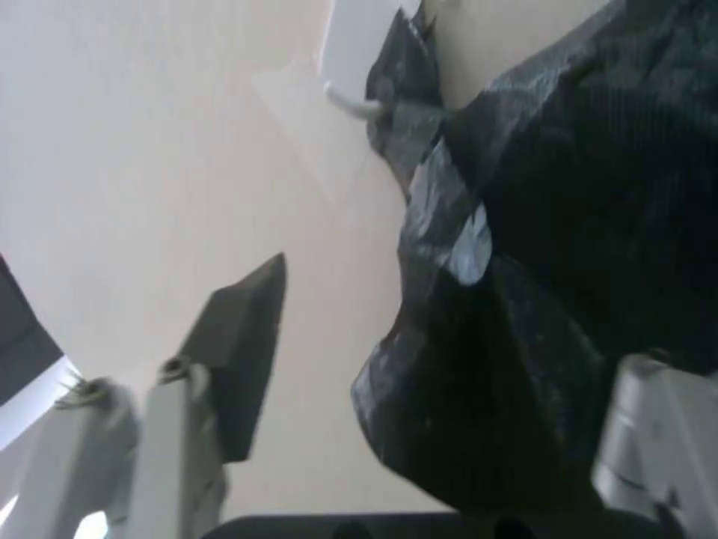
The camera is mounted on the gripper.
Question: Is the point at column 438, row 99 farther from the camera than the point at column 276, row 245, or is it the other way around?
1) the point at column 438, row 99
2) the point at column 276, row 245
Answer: 2

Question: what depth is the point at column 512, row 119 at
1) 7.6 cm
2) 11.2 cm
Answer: 2

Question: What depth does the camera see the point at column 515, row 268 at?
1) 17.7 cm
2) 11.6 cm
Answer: 2

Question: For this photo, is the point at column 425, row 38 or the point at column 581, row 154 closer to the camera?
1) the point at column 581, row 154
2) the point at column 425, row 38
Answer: 1

